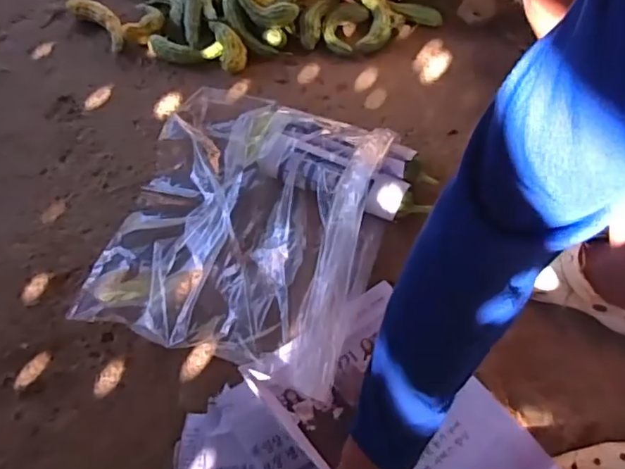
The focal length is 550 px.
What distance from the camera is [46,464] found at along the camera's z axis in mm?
585

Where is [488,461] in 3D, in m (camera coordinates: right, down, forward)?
(0.172, 0.222, 0.530)

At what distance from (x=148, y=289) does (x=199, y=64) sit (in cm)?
39.2

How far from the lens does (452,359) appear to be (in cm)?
36.9

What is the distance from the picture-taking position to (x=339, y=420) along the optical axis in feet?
1.896

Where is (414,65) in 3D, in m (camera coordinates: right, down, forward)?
(0.163, -0.268, 0.856)

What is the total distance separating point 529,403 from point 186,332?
38.6cm

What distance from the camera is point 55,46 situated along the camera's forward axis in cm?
91.2

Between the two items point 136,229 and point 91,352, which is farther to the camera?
point 136,229

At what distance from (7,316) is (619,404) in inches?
27.35

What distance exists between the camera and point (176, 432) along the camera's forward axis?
0.591 m

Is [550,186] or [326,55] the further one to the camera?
[326,55]

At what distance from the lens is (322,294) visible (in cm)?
62.8

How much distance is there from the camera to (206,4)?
891mm

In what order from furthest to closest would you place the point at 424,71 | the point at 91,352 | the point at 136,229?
the point at 424,71, the point at 136,229, the point at 91,352

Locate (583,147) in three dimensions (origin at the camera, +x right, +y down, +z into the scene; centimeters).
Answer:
(12.6, -4.1, 24.3)

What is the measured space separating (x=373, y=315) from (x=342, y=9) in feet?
1.717

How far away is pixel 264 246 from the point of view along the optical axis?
69.1cm

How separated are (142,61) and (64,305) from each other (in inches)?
15.83

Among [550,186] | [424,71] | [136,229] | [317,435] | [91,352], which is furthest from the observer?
[424,71]

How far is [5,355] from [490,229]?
22.38 inches

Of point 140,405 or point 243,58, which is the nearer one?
point 140,405

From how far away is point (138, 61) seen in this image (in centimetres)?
88.2
